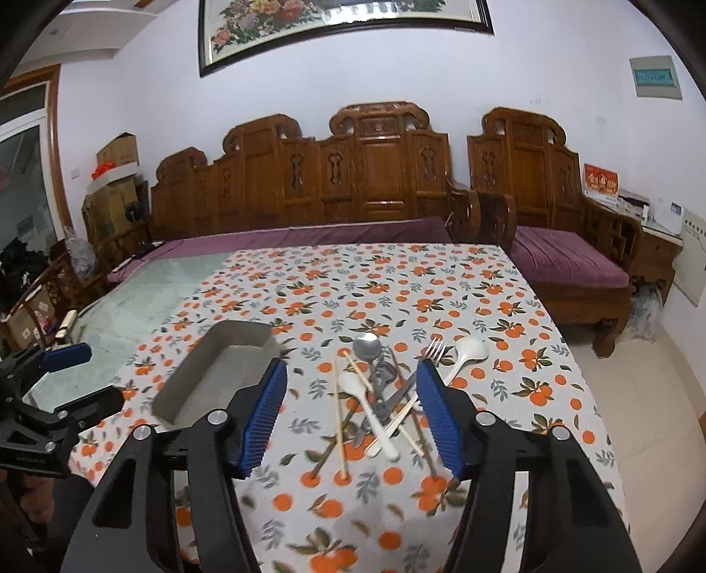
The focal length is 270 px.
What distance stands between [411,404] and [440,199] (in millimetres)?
1206

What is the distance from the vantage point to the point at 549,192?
43.10 inches

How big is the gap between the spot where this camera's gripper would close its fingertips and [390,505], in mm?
192

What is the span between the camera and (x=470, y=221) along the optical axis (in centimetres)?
76.7

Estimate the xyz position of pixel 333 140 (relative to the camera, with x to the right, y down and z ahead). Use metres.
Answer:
(-0.097, -0.841, 1.284)

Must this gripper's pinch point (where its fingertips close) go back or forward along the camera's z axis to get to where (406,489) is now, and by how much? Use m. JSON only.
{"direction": "forward", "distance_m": 0.094}

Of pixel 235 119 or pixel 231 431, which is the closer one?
pixel 231 431

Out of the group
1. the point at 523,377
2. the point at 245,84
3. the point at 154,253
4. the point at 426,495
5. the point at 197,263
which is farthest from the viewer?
the point at 154,253

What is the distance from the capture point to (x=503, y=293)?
1.665 ft

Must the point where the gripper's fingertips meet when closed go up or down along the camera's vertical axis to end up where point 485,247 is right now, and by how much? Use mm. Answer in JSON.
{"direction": "up", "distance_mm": 183}

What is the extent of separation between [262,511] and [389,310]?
38.8 cm

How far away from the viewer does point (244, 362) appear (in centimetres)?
40.7

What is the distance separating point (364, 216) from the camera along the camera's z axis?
4.498 feet

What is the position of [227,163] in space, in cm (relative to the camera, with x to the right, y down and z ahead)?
(-77.9, -84.2, 143.3)

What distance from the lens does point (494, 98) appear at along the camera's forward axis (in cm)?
100.0

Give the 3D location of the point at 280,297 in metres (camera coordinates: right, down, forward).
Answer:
(-0.154, -0.001, 0.578)

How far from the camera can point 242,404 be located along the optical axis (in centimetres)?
8.3

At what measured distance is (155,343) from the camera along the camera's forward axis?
18.38 inches

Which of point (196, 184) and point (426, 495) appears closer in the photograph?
point (426, 495)

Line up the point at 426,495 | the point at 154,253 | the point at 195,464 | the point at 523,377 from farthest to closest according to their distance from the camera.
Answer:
the point at 154,253 > the point at 523,377 > the point at 426,495 > the point at 195,464

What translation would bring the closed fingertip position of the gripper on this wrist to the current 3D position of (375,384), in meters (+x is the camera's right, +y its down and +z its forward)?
(0.032, 0.080, 0.224)

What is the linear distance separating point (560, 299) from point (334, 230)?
3.412 ft

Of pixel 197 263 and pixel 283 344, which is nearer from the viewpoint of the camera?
pixel 283 344

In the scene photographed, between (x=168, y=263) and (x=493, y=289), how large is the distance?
1103 millimetres

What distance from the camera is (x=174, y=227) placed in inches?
64.89

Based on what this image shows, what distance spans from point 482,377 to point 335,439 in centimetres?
21.6

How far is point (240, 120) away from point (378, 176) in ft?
3.130
